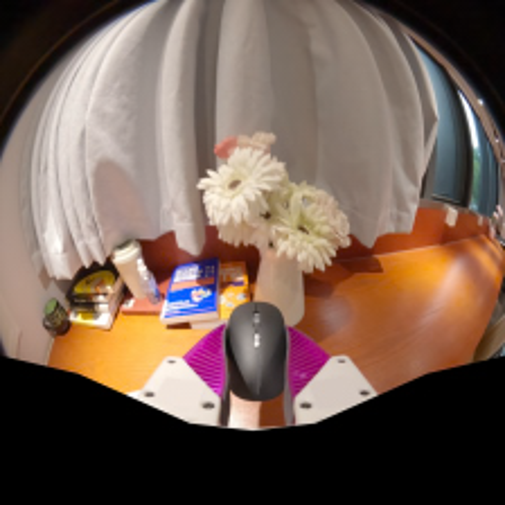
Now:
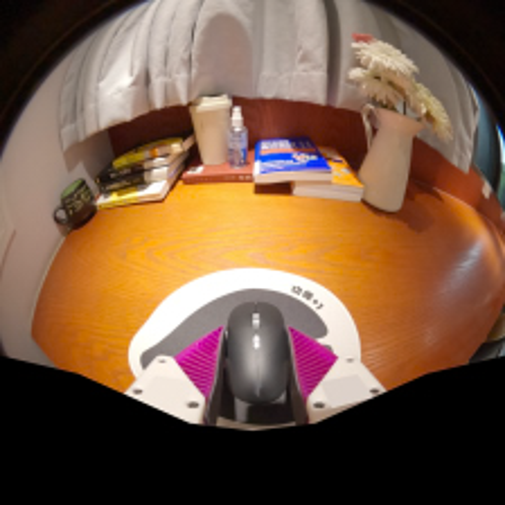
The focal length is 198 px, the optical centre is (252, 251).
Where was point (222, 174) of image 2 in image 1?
[144, 310]
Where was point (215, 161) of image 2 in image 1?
[140, 295]
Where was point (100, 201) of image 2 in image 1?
[71, 318]
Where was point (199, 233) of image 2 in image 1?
[130, 362]
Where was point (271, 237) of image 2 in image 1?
hidden
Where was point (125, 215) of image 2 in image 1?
[88, 336]
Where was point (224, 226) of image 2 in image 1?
[143, 359]
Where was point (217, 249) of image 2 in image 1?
[139, 375]
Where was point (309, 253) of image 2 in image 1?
hidden
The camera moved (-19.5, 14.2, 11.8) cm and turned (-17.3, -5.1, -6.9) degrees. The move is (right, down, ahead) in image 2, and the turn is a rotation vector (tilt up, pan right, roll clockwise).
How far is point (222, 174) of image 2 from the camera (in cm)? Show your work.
In image 1: (144, 310)
Lens distortion: too large to triangulate
Depth by eye ≈ 39.2 cm
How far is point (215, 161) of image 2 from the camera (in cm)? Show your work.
In image 1: (140, 295)
Lens distortion: too large to triangulate
Depth by eye ≈ 41.0 cm
